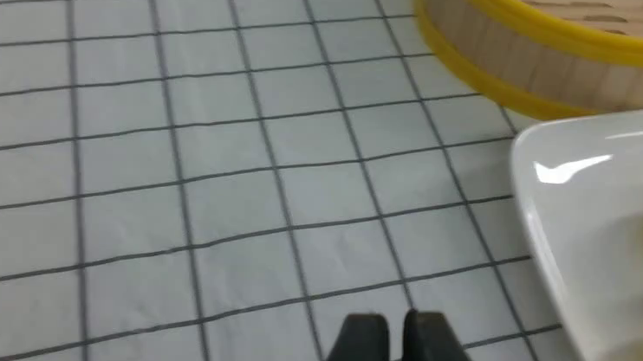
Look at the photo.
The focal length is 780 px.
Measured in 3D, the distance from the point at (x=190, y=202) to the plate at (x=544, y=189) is 7.2 inches.
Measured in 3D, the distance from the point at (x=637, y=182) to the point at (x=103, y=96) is 11.7 inches.
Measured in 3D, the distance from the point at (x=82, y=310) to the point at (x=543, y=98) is 10.7 inches.
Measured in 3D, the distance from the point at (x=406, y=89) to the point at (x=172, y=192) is 6.1 inches.
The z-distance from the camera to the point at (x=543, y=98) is 17.5 inches.
